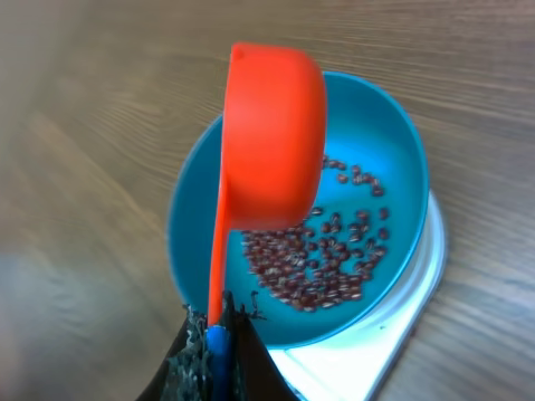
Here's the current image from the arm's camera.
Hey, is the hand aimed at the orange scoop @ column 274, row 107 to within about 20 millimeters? No
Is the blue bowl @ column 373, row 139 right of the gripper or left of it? Right
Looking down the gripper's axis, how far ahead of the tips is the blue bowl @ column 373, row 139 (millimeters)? Around 155 millimeters
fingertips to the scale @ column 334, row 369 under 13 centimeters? No
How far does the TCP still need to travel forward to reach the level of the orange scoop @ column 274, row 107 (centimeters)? Around 2.9 centimeters
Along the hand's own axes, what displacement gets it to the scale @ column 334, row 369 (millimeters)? Right 68 millimeters; down 127 millimeters; forward 96 millimeters
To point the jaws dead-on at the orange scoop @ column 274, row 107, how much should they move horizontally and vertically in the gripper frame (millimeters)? Right 12 millimeters; up 53 millimeters
